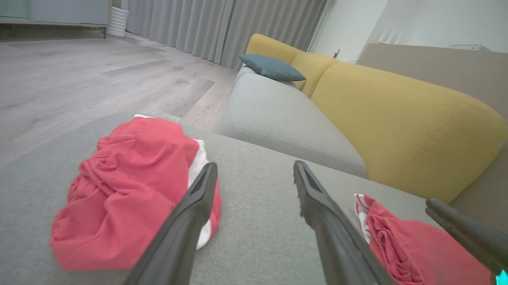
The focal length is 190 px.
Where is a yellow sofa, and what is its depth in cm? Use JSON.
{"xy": [397, 119], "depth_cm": 70.3}
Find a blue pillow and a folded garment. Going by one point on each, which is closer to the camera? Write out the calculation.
Blue pillow: pixel (272, 67), depth ≈ 161.8 cm
Folded garment: pixel (401, 242), depth ≈ 24.8 cm
Compare the depths: 24.8 < 161.8
Closer to the camera: folded garment
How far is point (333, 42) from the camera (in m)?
2.318
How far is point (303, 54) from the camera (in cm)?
239.9
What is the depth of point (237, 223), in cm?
24.1
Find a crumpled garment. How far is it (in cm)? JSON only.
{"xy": [131, 186], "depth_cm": 18.2}
